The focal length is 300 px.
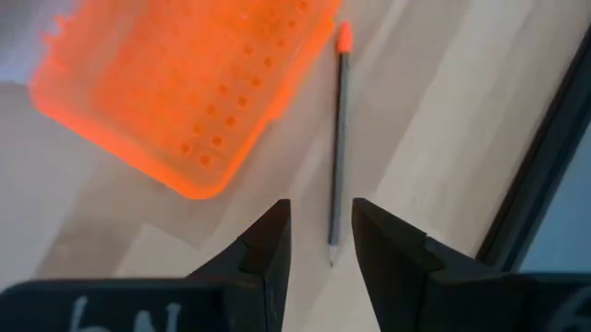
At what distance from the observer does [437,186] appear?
0.236 meters

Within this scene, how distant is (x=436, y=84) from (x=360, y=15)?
81 millimetres

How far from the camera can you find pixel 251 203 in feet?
0.731

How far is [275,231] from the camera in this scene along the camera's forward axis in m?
0.079

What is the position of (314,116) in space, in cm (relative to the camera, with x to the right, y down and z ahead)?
(1.6, -3.8, 22.8)

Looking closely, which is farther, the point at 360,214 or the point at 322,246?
the point at 322,246

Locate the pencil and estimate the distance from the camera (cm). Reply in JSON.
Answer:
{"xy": [338, 139], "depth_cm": 22.7}

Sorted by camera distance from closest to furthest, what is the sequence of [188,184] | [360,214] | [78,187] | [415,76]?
[360,214]
[188,184]
[78,187]
[415,76]

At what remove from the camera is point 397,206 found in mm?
233

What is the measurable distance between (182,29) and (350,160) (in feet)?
0.512

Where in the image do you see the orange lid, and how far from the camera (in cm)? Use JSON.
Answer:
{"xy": [185, 83], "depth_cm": 21.5}

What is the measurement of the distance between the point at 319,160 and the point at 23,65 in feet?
0.648

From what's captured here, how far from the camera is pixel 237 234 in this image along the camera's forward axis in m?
0.222

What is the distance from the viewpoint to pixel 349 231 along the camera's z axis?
229 millimetres

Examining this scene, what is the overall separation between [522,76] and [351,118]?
5.85 inches

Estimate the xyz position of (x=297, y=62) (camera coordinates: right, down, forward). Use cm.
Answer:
(0.3, -7.1, 20.3)

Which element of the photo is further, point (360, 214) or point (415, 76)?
point (415, 76)

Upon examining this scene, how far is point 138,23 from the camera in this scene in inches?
8.36

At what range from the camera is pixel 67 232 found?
0.210 m
